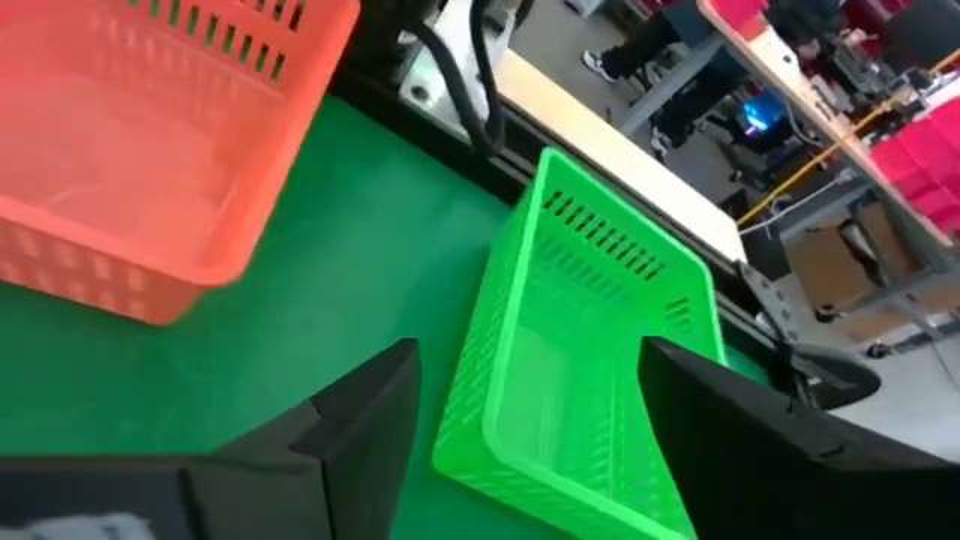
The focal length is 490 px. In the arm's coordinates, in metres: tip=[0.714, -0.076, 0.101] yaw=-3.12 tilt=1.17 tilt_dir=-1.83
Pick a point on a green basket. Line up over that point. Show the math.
Green basket: at (594, 284)
Where the gripper would land: (377, 467)
Error right in the picture ~ 0.105 m
Error up in the picture ~ 0.115 m
Picture right, in the arm's axes = (cos(yaw), sin(yaw)) = (cos(-3.12), sin(-3.12)) = (-1.000, -0.022)
Picture up, in the arm's axes = (-sin(yaw), cos(yaw)) = (0.022, -1.000)
Move = error right * picture right + error up * picture up = 0.105 * (-1.000, -0.022) + 0.115 * (0.022, -1.000) = (-0.102, -0.117) m
New position = tip + move = (0.714, -0.076) + (-0.102, -0.117) = (0.612, -0.193) m
Length of the move = sqrt((-0.102)**2 + (-0.117)**2) = 0.155 m
Lined up before moving (within 0.02 m)? 0.155 >= 0.02, so no
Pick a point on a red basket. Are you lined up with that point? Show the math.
Red basket: at (161, 90)
Where the gripper would land: (377, 467)
Error right in the picture ~ -0.113 m
Error up in the picture ~ 0.119 m
Picture right, in the arm's axes = (cos(yaw), sin(yaw)) = (cos(-3.12), sin(-3.12)) = (-1.000, -0.022)
Picture up, in the arm's axes = (-sin(yaw), cos(yaw)) = (0.022, -1.000)
Move = error right * picture right + error up * picture up = -0.113 * (-1.000, -0.022) + 0.119 * (0.022, -1.000) = (0.116, -0.117) m
New position = tip + move = (0.714, -0.076) + (0.116, -0.117) = (0.830, -0.193) m
Length of the move = sqrt(0.116**2 + (-0.117)**2) = 0.165 m
Lined up (within 0.02 m)? 0.165 >= 0.02, so no
